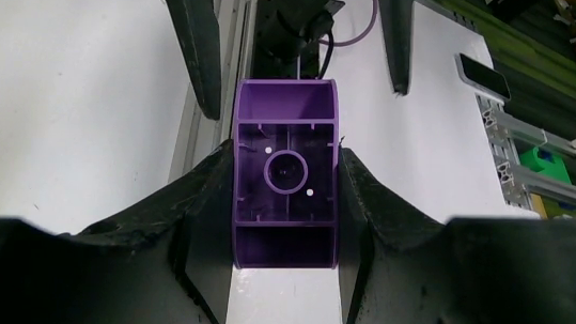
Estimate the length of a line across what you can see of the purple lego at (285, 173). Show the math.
True span ≈ 6.2 cm
Endpoints: (284, 267), (286, 81)
Apparent span = sqrt((286 - 284)^2 + (267 - 81)^2) = 186 px
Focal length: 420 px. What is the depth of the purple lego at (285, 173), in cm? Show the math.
Distance from the camera = focal length * true span / apparent span = 420 * 6.2 / 186 = 14.0 cm
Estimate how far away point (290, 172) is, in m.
0.134
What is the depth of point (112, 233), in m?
0.069
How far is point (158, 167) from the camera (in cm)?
45.3
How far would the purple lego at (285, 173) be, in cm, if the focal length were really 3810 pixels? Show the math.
Distance from the camera = focal length * true span / apparent span = 3810 * 6.2 / 186 = 127.0 cm
